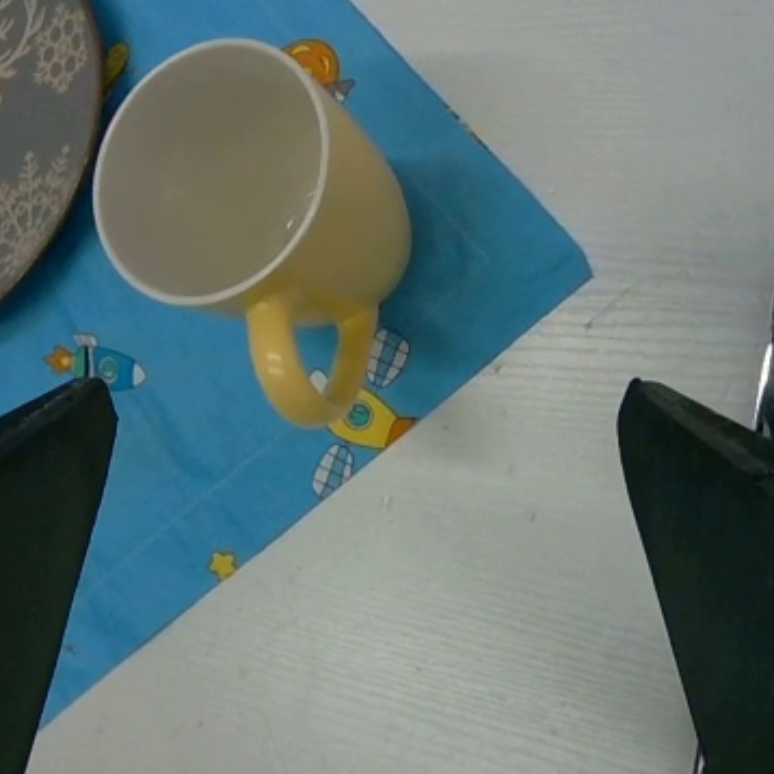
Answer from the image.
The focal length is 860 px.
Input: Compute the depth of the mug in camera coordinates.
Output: ~29.5 cm
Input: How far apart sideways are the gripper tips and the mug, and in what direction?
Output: Left: 3.8 cm
